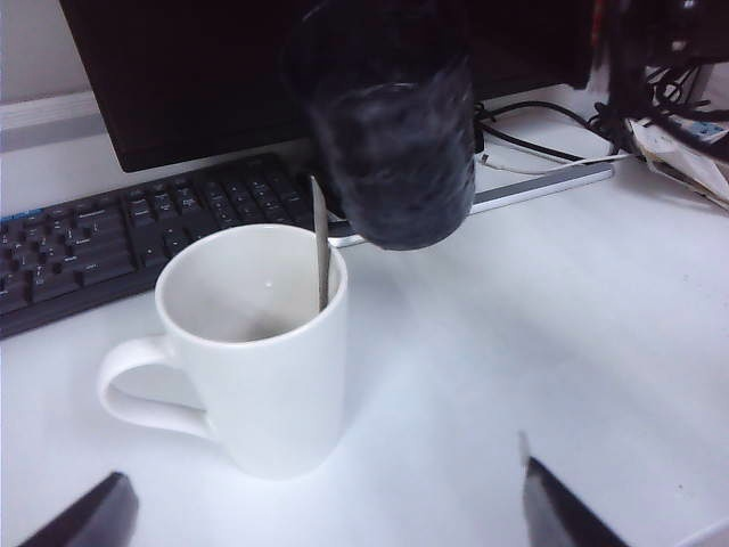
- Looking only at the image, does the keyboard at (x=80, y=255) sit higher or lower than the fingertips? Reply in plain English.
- In the image, the keyboard at (x=80, y=255) appears higher than the fingertips.
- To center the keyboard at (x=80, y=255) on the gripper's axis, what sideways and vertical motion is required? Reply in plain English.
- In gripper coordinates, pointing the fingers straight at the keyboard at (x=80, y=255) calls for a shift of 21.9 cm to the left and 10.2 cm down.
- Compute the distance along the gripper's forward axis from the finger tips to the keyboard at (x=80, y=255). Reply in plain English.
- In the gripper's forward direction, the gap from the tips to the keyboard measures 29.0 cm.
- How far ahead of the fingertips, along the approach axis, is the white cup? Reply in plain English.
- Measured along the approach axis, the fingertips are short of the white cup by 10.2 cm.
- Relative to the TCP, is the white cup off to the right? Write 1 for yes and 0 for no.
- 0
